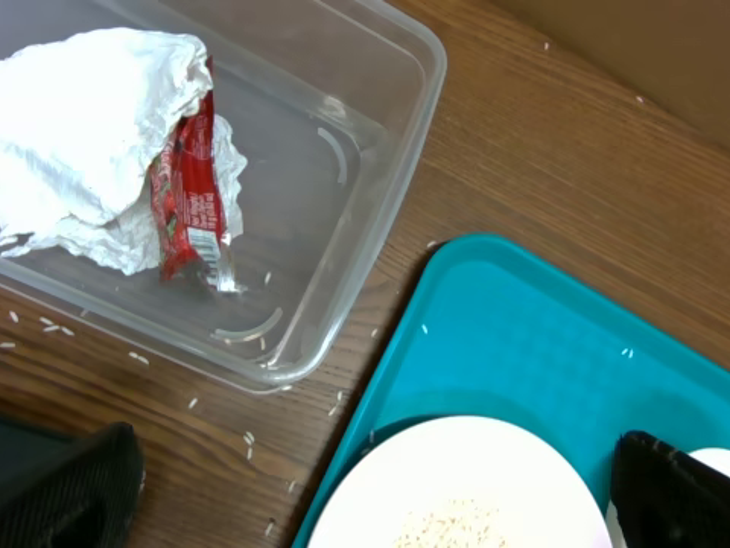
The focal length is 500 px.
[request] How far away does the spot at x=517, y=213 sit from the point where this was shot in mm? Digits only.
[reply] 354
[request] Figure out whether the red scrap at x=190, y=174 or the spot at x=671, y=174 is nearer the camera.
[reply] red scrap at x=190, y=174
[request] Is the camera closer to the spot at x=309, y=82 than to the spot at x=329, y=504?
[reply] Nope.
[request] Report the depth value at the spot at x=285, y=311. I need it in mm. Digits only.
[reply] 292
[request] please estimate depth for the spot at x=498, y=367
I need it in mm. Digits only.
[reply] 319
[request] how far away is the spot at x=114, y=519 from the camera in this shot
I need it in mm. Digits only.
[reply] 87
